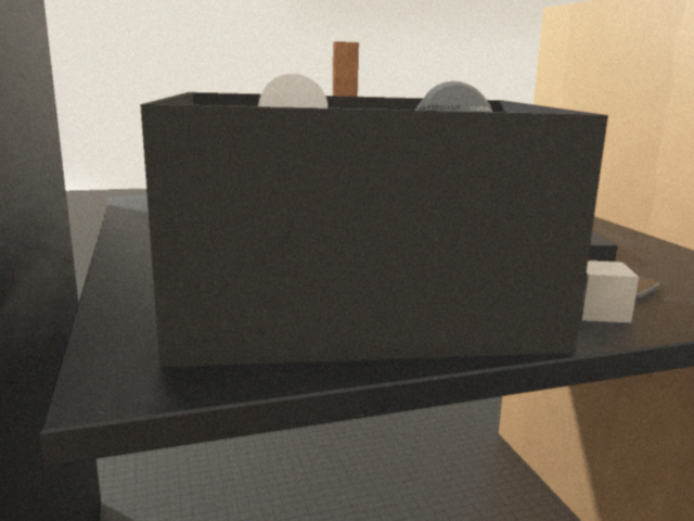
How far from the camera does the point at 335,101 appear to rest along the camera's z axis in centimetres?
73.7

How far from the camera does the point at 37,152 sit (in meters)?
0.947

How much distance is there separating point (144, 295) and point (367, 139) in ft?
1.137

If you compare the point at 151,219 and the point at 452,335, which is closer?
the point at 151,219

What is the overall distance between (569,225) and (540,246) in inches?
1.25

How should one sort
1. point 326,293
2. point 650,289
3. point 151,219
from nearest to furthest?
point 151,219
point 326,293
point 650,289

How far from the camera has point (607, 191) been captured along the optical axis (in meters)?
1.222

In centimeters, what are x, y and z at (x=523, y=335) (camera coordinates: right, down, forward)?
(16.4, 7.0, 56.9)

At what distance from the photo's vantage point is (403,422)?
5.754 feet

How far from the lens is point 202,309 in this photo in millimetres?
529

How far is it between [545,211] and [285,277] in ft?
0.764

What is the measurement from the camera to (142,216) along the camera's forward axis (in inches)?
42.18

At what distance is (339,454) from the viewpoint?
5.272 ft

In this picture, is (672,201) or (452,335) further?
(672,201)

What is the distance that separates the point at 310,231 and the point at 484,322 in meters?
0.180

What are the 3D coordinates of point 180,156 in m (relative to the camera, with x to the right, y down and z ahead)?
(-0.130, -0.081, 0.490)

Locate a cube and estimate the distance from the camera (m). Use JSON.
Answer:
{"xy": [608, 292], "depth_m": 0.646}

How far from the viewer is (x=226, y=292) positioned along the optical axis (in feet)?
1.728
